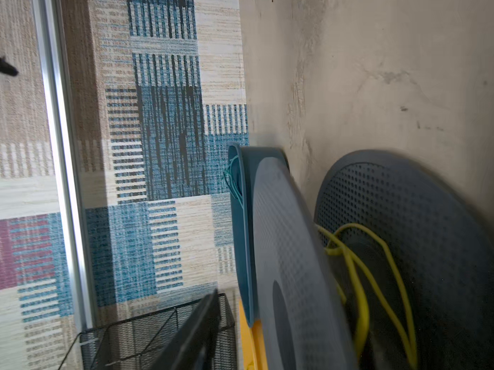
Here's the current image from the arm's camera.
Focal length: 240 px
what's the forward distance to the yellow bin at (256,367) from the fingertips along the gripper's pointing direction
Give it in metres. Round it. about 0.11 metres
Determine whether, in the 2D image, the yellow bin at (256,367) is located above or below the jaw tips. below
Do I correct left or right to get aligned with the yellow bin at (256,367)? left
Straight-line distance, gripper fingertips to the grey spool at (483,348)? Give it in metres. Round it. about 0.08 metres
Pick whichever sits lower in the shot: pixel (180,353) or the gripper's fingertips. pixel (180,353)
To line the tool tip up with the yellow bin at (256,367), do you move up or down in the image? down
